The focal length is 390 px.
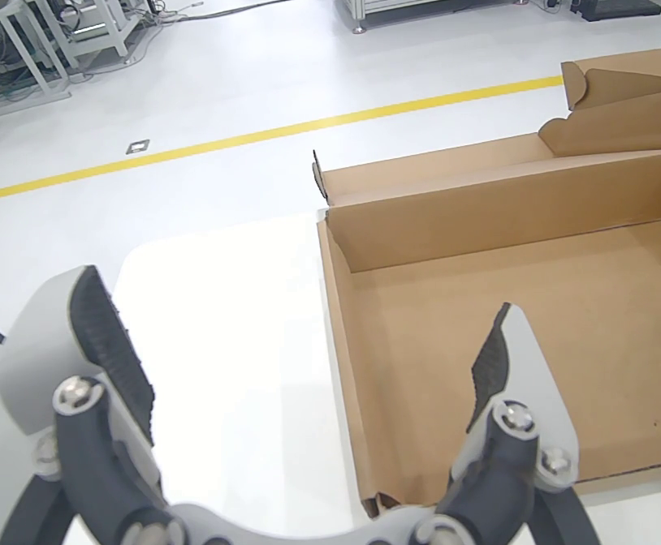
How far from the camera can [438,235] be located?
357mm

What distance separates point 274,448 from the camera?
27.4 centimetres

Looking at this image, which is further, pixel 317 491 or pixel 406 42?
pixel 406 42

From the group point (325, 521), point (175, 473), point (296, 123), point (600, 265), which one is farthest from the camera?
point (296, 123)

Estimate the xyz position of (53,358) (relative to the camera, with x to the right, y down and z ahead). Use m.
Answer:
(-0.063, 0.019, 0.082)

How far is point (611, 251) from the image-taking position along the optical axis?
348mm

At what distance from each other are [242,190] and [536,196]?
1.564 m

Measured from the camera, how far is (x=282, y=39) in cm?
292.8

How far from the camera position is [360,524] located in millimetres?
235

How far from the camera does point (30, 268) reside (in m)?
1.603

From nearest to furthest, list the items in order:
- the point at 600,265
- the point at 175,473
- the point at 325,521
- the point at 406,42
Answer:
the point at 325,521 → the point at 175,473 → the point at 600,265 → the point at 406,42

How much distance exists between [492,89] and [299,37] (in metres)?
1.580

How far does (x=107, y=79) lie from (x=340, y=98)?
6.790ft

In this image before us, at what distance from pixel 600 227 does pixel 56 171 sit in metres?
2.598

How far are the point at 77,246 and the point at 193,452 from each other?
1747mm

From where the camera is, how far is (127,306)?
376mm

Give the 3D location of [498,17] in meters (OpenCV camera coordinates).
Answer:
(1.129, -1.712, 2.675)

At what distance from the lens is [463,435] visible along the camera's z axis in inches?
10.09

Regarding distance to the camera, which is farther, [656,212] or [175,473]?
[656,212]

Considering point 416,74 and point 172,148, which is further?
point 416,74

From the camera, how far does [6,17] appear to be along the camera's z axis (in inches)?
99.78

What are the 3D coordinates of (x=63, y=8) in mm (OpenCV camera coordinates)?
(-2179, -2179, 2961)
